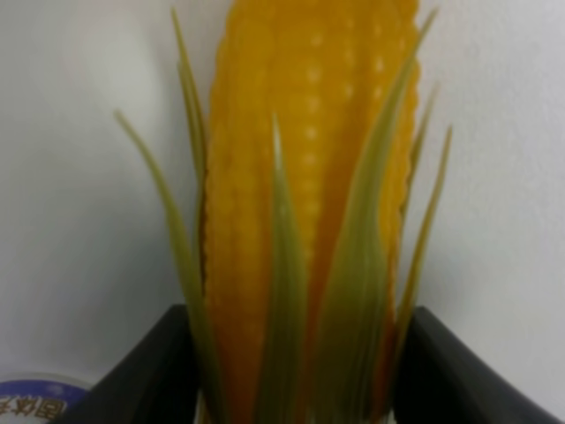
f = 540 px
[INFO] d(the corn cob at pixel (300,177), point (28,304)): 3.5 in.
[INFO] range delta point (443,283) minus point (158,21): 1.0 in.
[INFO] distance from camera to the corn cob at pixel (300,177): 3.5 in.
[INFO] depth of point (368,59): 3.5 in.
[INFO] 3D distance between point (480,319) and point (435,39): 2.9 in.
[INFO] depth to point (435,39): 4.4 in.
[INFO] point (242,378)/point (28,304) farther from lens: Point (28,304).
